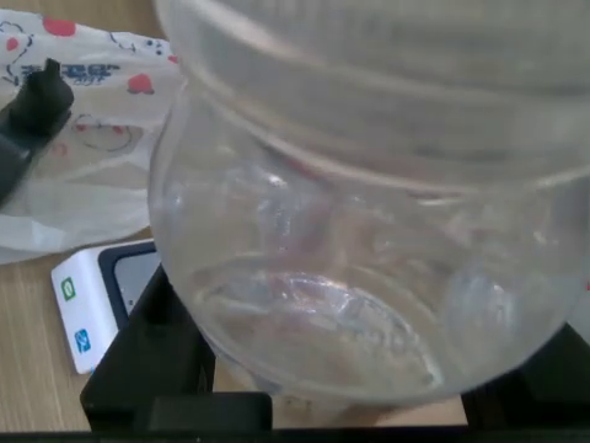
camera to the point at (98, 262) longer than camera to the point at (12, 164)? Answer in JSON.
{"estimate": true}
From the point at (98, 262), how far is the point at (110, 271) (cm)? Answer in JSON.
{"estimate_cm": 1.2}
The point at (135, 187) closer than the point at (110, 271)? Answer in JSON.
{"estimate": false}
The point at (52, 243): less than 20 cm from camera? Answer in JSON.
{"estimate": false}
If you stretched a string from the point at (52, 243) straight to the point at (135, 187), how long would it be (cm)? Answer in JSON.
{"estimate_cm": 13.7}
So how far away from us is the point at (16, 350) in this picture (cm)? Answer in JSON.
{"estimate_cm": 30.5}
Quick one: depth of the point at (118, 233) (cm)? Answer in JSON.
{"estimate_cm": 36.0}
